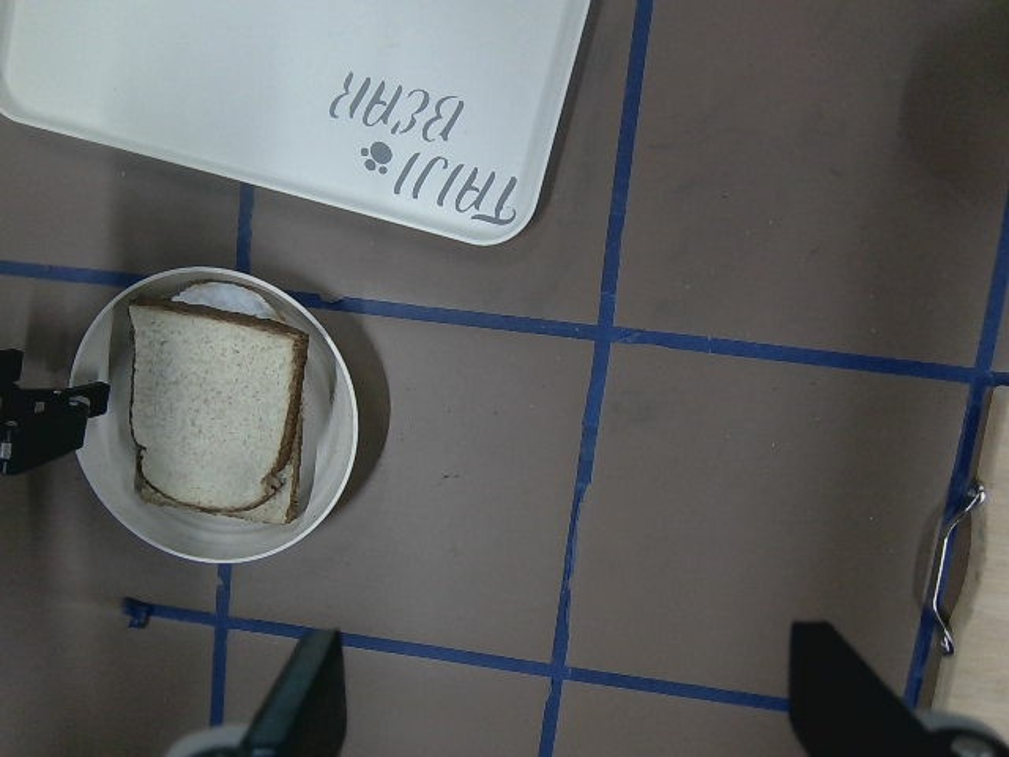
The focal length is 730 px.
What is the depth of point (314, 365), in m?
0.497
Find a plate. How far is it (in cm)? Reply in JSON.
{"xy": [191, 535], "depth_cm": 50.8}
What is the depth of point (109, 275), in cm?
50.4
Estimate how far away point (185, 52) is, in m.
0.474
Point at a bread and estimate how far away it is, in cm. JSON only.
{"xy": [218, 374], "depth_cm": 46.3}
